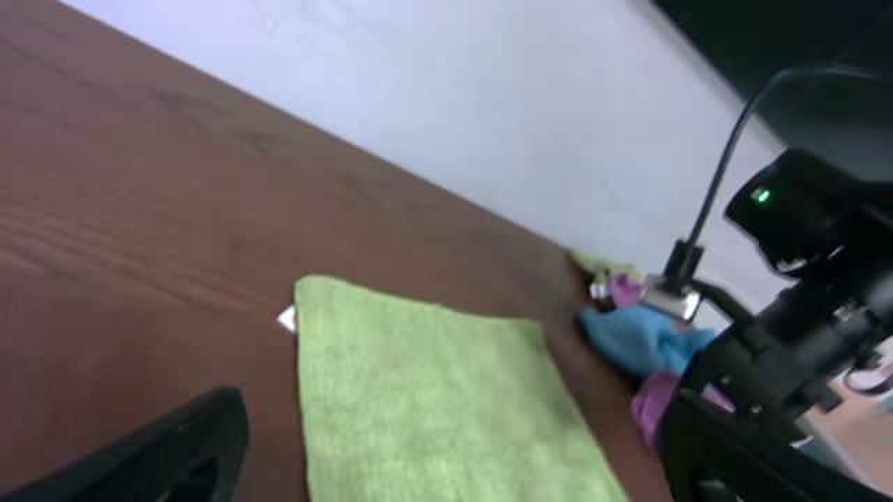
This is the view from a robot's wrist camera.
Describe the move, relative to the hand, that would put the fingertips at the green cloth located at (x=444, y=420). [inches] Answer in JSON. Use signs: + is right and up and forward.
Answer:
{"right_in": -0.2, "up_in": -8.2, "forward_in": 7.6}
